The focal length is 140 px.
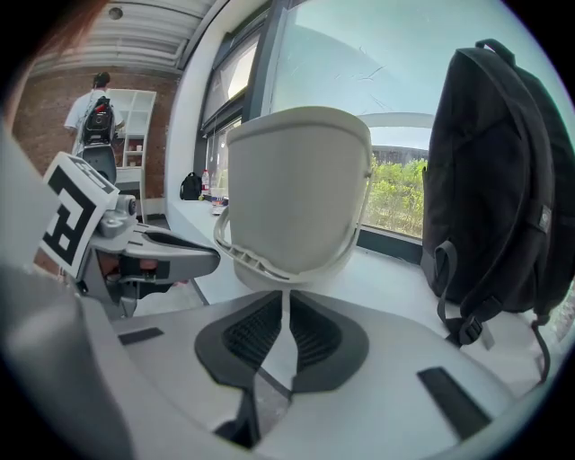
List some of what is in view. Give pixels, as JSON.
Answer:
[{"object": "backpack", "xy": [489, 179]}, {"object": "container", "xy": [296, 194]}, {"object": "person", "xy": [79, 114]}]

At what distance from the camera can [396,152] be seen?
0.314m

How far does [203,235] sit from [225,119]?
0.878 metres

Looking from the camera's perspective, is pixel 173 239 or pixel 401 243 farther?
pixel 401 243

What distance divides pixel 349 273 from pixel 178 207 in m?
0.888

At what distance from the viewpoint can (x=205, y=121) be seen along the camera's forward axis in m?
0.959

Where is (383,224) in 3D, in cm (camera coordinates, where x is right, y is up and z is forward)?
(31.0, 0.6, 38.4)

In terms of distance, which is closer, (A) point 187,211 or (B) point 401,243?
(B) point 401,243

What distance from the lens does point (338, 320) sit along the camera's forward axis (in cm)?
6.0

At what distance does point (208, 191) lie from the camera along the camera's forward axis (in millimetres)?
1109

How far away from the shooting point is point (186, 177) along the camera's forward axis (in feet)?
3.350

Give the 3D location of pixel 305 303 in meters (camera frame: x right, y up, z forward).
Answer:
(0.012, -0.050, 0.080)

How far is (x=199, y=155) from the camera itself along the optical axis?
43.16 inches

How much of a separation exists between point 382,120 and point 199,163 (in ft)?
4.724

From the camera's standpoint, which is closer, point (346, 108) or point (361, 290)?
point (361, 290)

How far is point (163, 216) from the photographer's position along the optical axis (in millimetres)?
1549

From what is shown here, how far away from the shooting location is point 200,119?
97.8 cm

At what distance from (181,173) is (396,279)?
157.6 centimetres
